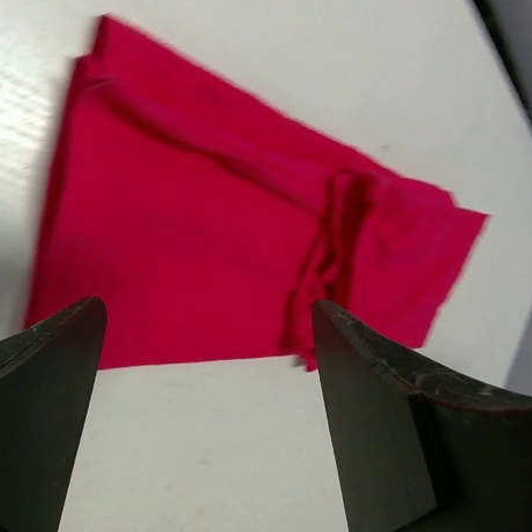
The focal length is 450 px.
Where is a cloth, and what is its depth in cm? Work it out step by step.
Location: (202, 211)
Edges: (166, 362), (292, 120)
Span in pixels = sqrt((292 - 166)^2 + (362 - 120)^2) = 273 px
Real span: about 17.6 cm
Distance = focal length * real span / span in pixels = 450 * 17.6 / 273 = 29.0 cm
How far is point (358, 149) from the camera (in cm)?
36.5
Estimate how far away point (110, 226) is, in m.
0.235
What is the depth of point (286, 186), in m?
0.297
